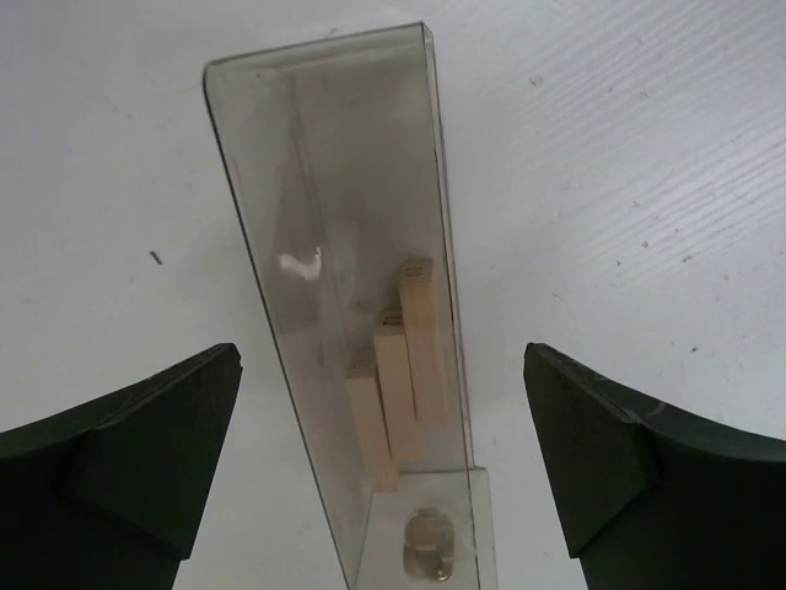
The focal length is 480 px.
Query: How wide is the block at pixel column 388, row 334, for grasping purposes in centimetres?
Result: 1.4 centimetres.
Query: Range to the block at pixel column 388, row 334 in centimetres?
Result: 21.4 centimetres.
